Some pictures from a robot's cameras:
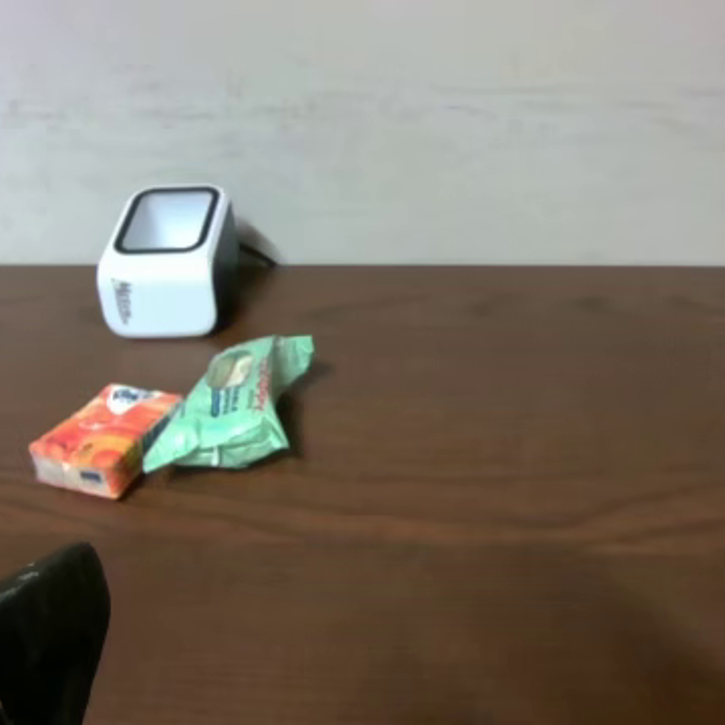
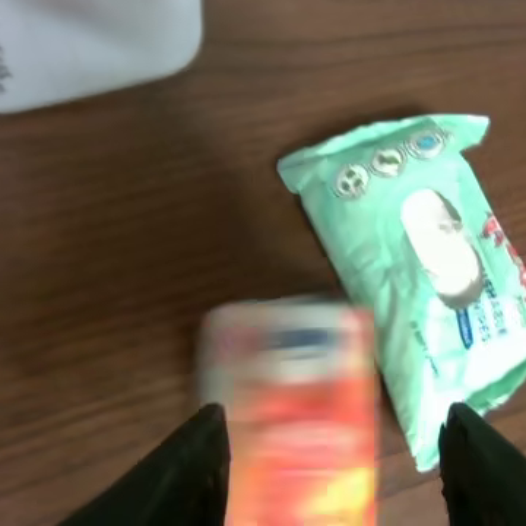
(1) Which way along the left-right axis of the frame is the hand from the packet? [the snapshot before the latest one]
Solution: right
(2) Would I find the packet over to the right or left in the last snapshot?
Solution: right
